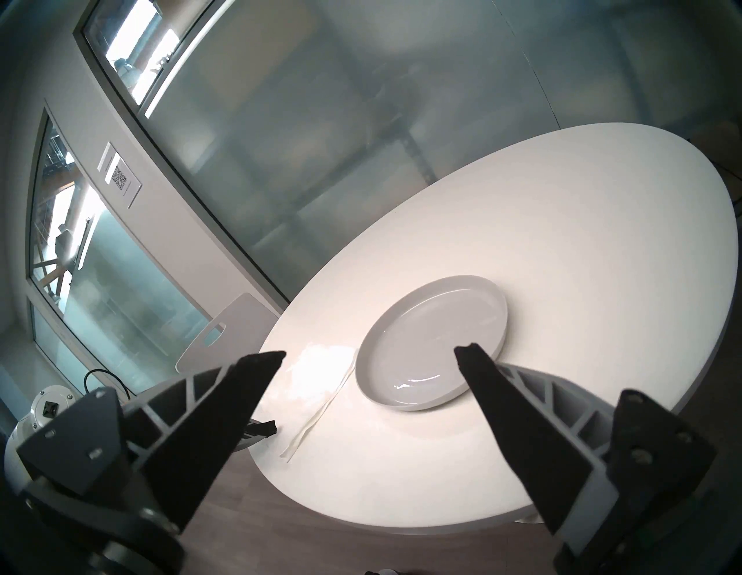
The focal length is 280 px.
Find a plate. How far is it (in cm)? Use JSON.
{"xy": [432, 341], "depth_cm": 31.3}
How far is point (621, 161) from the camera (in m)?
0.34
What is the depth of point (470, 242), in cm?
44.4
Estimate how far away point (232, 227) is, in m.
1.29
